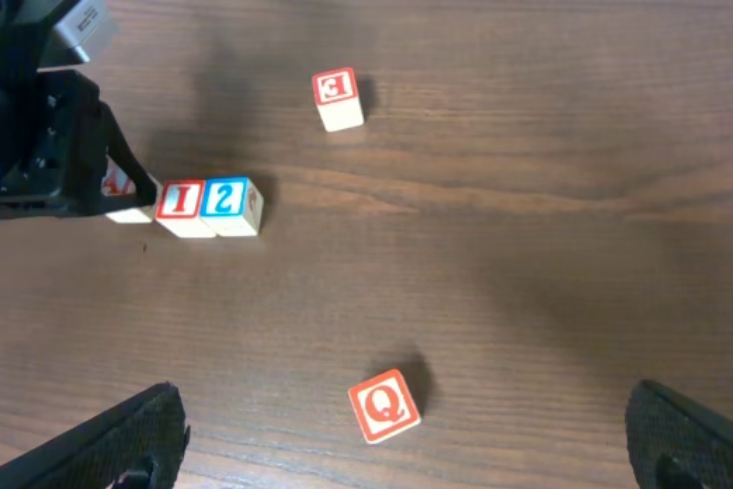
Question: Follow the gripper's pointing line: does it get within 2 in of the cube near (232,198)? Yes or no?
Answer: No

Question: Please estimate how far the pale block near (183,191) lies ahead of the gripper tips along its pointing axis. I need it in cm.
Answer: 22.0 cm

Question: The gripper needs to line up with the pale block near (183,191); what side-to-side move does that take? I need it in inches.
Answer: 5.7 in left

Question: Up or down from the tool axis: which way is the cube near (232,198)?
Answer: Down

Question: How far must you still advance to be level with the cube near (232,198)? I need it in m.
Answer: 0.213 m

